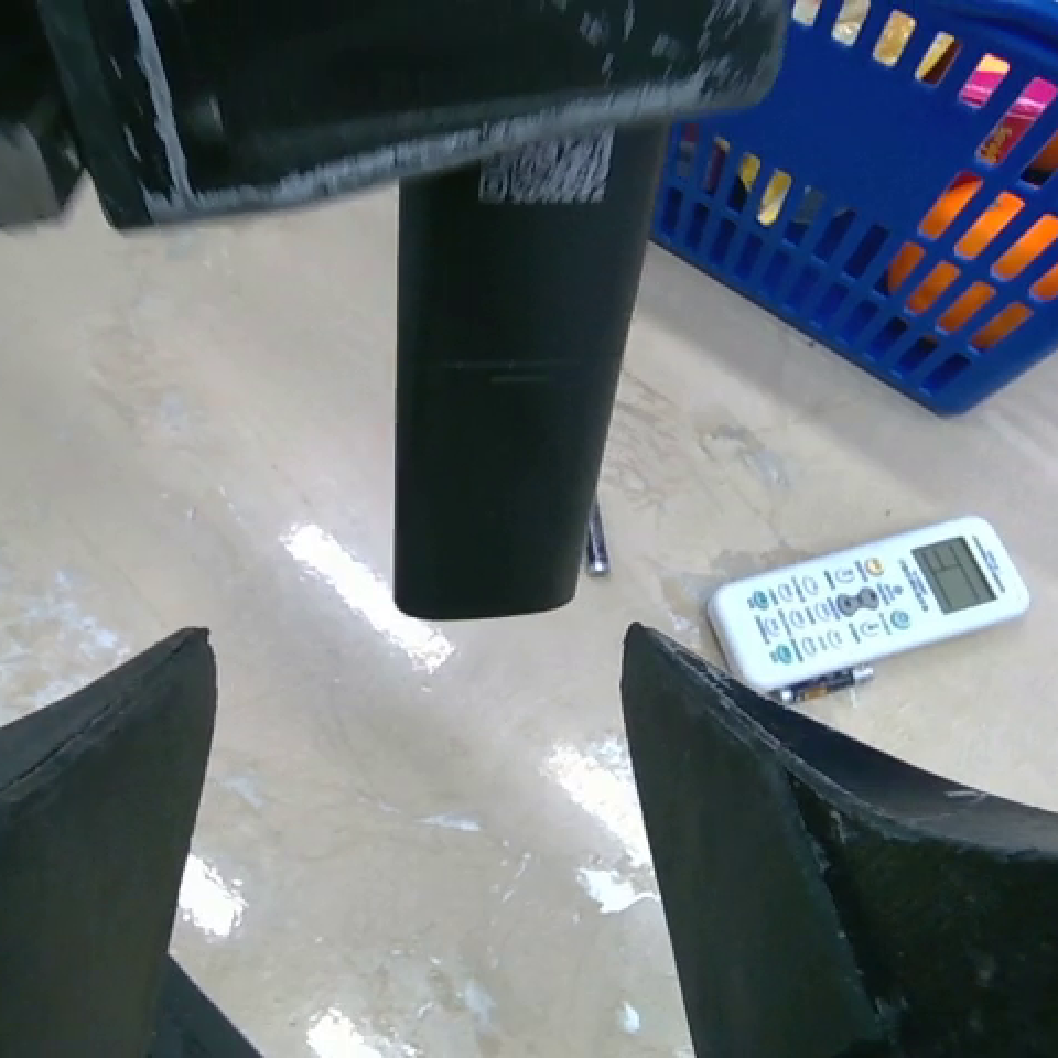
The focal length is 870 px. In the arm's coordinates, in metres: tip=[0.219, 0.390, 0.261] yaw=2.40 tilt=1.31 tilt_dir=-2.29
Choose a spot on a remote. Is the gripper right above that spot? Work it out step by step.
Remote: pixel (851, 607)
Going straight down, the gripper lands at: (463, 822)
Error right in the picture: about 0.169 m
Error up in the picture: about 0.083 m
Picture right, in the arm's axes = (cos(yaw), sin(yaw)) = (cos(2.40), sin(2.40)) = (-0.737, 0.675)
Picture up, in the arm's axes = (-sin(yaw), cos(yaw)) = (-0.675, -0.737)
Move = error right * picture right + error up * picture up = 0.169 * (-0.737, 0.675) + 0.083 * (-0.675, -0.737) = (-0.181, 0.053) m
Target = tip + move = (0.219, 0.390) + (-0.181, 0.053) = (0.038, 0.443) m
Distance to move = sqrt((-0.181)^2 + 0.053^2) = 0.189 m
Lined up (within 0.02 m)? 0.189 >= 0.02, so no
